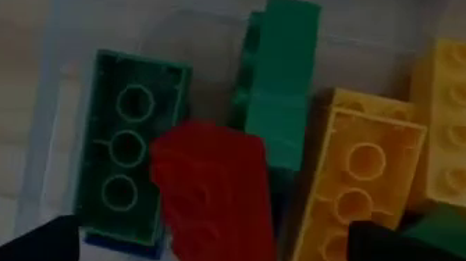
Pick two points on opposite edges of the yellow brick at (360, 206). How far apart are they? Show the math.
Actual size ≈ 3.1 cm
Endpoints: (309, 193), (400, 217)
Apparent size = √((400 − 309)² + (217 − 193)²) = 94 px
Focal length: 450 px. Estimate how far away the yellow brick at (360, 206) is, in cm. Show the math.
Depth = focal length × actual size / apparent size = 450 × 3.1 / 94 = 14.8 cm
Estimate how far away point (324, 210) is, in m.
0.157
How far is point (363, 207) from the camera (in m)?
0.155
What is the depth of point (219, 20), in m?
0.194
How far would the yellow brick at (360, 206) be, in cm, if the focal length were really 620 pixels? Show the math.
Depth = focal length × actual size / apparent size = 620 × 3.1 / 94 = 20.4 cm
